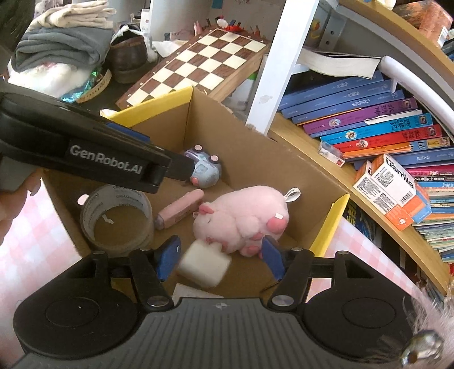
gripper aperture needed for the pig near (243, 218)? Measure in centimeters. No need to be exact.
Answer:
10 centimeters.
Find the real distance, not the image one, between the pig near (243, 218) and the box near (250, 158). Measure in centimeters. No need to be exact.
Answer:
8 centimeters.
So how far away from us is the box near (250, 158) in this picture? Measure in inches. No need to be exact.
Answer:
10 inches.
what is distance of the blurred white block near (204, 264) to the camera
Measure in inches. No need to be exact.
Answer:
7 inches.
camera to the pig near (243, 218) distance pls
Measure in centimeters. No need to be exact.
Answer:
22 centimeters.
